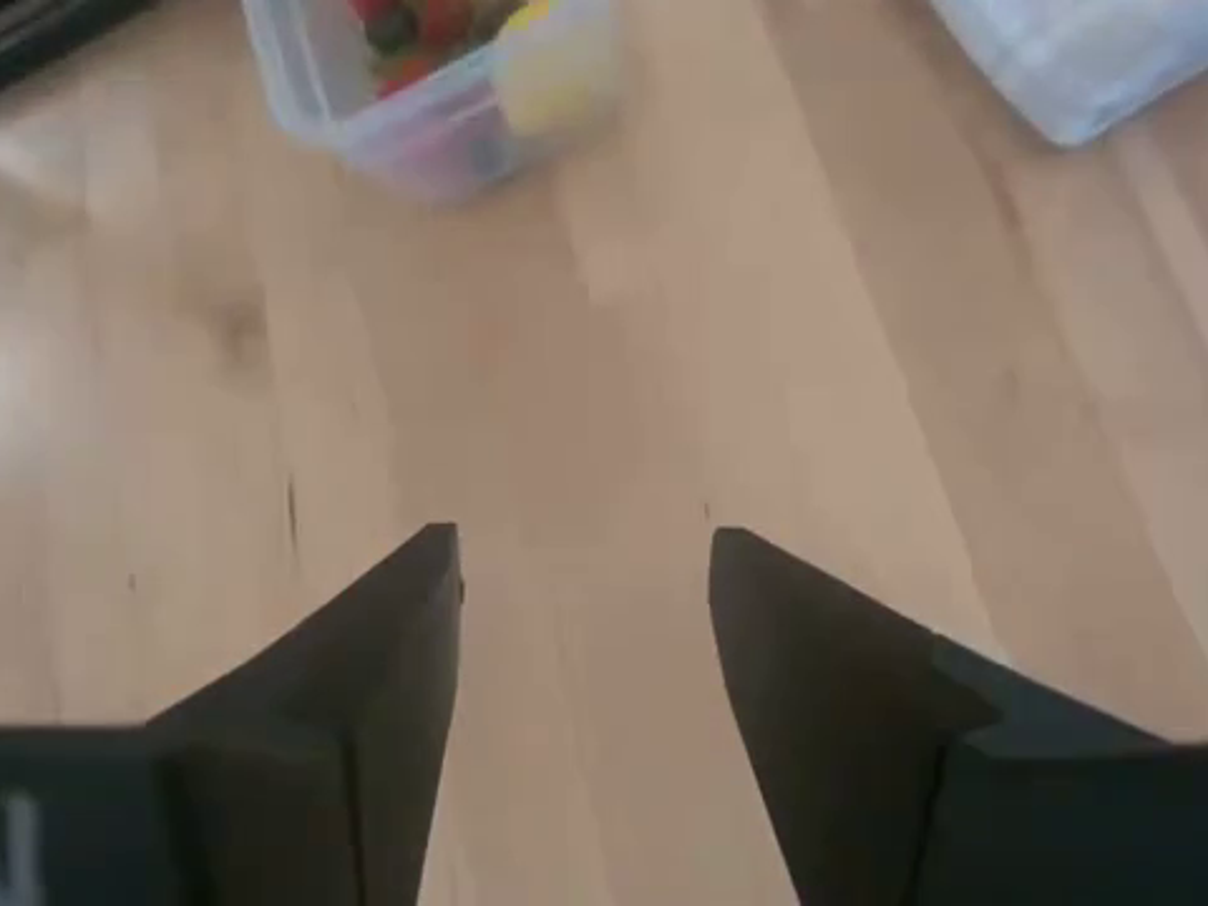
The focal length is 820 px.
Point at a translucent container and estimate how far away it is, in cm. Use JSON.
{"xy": [471, 124], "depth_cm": 28.4}
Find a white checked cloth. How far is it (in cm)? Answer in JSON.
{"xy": [1080, 59], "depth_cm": 24.2}
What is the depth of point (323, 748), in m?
0.060
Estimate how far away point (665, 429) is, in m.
0.297
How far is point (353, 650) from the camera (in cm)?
7.3
